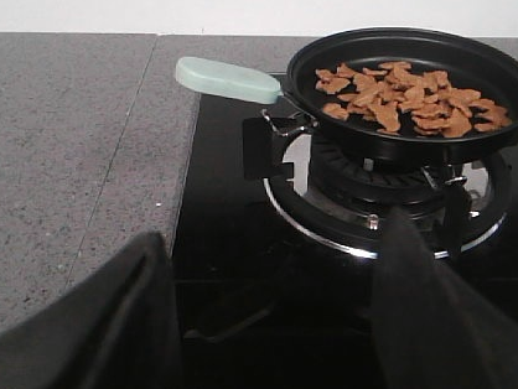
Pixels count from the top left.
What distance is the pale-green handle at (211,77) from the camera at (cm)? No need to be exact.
Estimated at 34 cm.
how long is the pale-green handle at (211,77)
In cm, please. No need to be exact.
close to 6 cm
